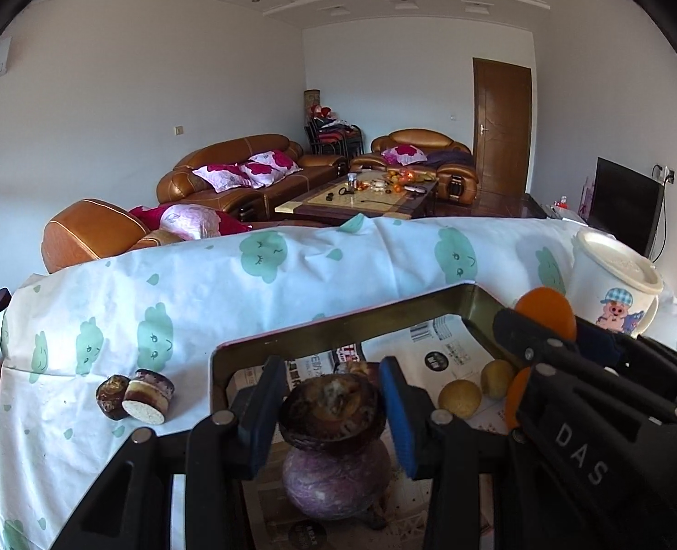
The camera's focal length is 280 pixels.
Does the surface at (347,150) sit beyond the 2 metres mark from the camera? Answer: yes
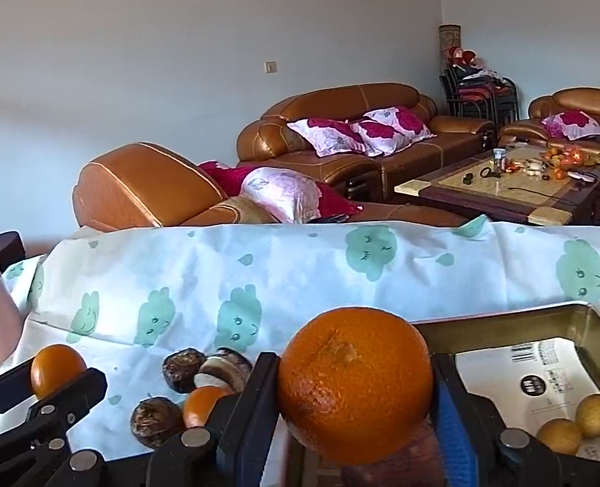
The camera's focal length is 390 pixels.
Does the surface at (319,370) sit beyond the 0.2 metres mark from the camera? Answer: no
